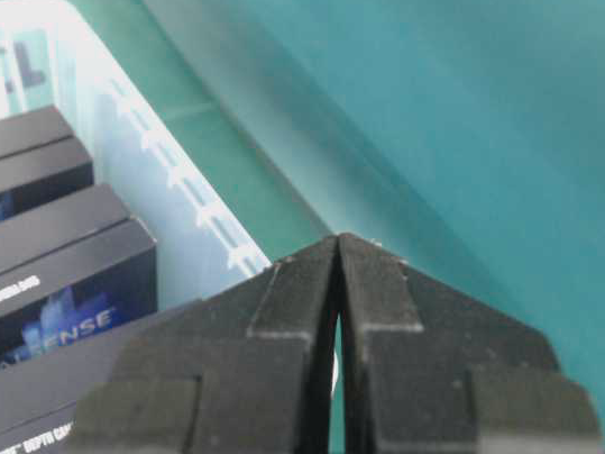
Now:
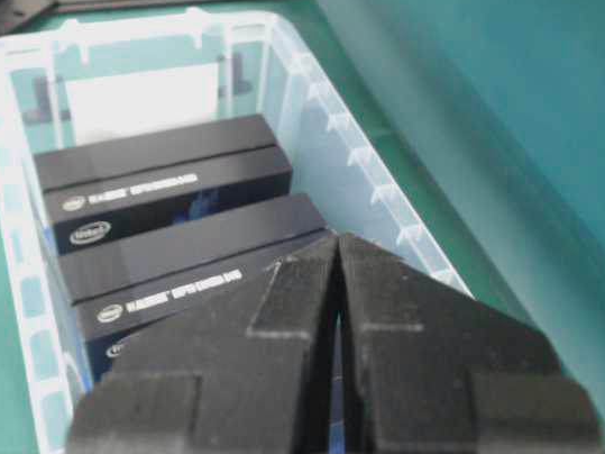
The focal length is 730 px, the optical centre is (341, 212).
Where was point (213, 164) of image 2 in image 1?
[4, 166]
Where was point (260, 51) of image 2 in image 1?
[45, 40]
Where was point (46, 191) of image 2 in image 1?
out of view
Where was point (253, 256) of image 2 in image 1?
[53, 259]
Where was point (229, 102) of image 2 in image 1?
[21, 96]
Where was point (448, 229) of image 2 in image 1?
[279, 198]
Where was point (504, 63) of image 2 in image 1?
[311, 26]
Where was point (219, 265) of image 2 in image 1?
[13, 274]
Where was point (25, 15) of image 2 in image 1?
out of view
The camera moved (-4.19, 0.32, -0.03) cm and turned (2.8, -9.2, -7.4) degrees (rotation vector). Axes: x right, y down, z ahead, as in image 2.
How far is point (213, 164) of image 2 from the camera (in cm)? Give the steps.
In image 1: (4, 166)
Lens distortion: small
Corrected for the turn = (4, 166) rotated by (-2.8, 9.2, 7.4) degrees = (144, 170)
Shift in x = 144 - 213 = -69 px
Pixels from centre = 144 - 341 = -197 px
Depth = (focal length * move right - pixels from centre * move ahead) / shift = (730 * (-4.19) - (-197) * (-0.03)) / (-69) = (-3058.7 - 5.91) / (-69) = -3064.61 / (-69) = 44.4 cm
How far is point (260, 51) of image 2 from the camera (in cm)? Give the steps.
In image 1: (45, 40)
Lens distortion: small
Corrected for the turn = (45, 40) rotated by (-2.8, 9.2, 7.4) degrees = (197, 57)
Shift in x = 197 - 260 = -63 px
Pixels from centre = 197 - 341 = -144 px
Depth = (focal length * move right - pixels from centre * move ahead) / shift = (730 * (-4.19) - (-144) * (-0.03)) / (-63) = (-3058.7 - 4.32) / (-63) = -3063.02 / (-63) = 48.6 cm
